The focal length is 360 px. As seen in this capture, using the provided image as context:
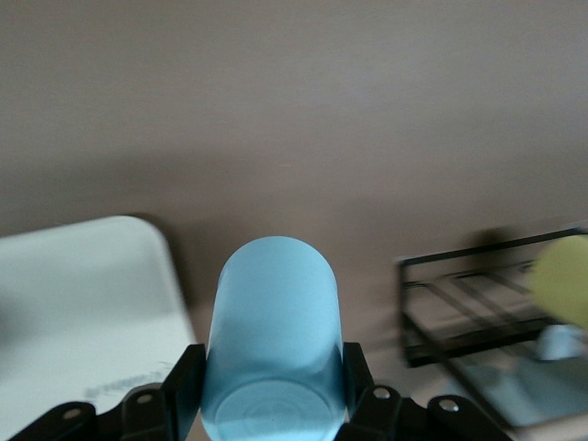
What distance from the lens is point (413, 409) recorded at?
113 millimetres

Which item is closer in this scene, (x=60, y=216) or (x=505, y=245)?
(x=60, y=216)

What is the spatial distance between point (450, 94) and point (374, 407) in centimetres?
32.6

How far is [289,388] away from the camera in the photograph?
126 millimetres

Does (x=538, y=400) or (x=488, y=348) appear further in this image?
(x=488, y=348)

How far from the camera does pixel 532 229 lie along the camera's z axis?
40.4 cm

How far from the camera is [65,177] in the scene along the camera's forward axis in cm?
30.2

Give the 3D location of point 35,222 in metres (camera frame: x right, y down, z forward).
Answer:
(-0.228, -0.001, 0.307)

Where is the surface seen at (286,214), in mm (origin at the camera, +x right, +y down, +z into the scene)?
(-10, -10, 347)

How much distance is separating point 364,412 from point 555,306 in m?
0.271

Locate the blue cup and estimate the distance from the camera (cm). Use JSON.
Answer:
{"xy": [274, 322], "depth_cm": 14.7}

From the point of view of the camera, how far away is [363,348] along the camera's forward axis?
15.90 inches

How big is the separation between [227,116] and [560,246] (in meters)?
0.310

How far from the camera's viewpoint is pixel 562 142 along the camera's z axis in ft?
1.253

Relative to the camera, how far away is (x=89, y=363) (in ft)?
1.137

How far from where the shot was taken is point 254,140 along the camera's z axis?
1.060 feet

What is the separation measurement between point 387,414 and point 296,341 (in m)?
0.046

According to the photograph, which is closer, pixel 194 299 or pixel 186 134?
pixel 186 134
